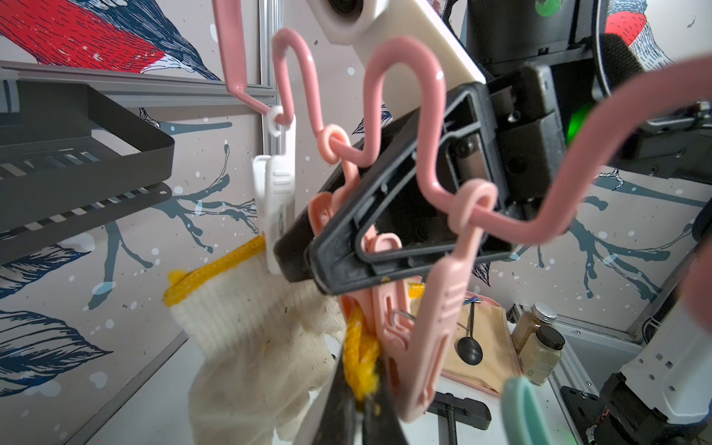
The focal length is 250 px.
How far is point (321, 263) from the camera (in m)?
0.072
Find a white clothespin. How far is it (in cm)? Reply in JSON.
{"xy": [273, 169], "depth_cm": 10.5}
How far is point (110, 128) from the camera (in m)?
0.268
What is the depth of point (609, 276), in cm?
60.7
